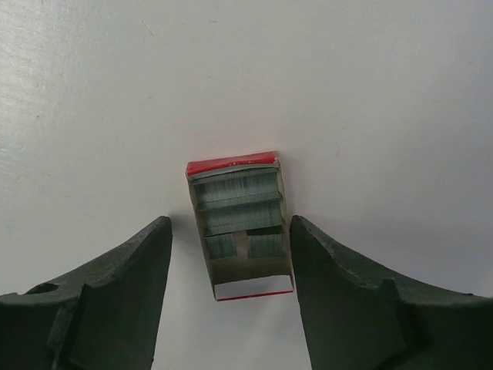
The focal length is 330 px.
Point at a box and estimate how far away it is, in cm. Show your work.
Location: (236, 183)
Edge pixels: (198, 232), (286, 221)
Size in pixels = √((286 − 198)² + (232 − 221)²) = 89 px
Actual size ≈ 3.8 cm
Depth = focal length × actual size / size in pixels = 330 × 3.8 / 89 = 14.1 cm
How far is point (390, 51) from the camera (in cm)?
12.3
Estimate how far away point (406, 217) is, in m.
0.151
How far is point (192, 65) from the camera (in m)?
0.124
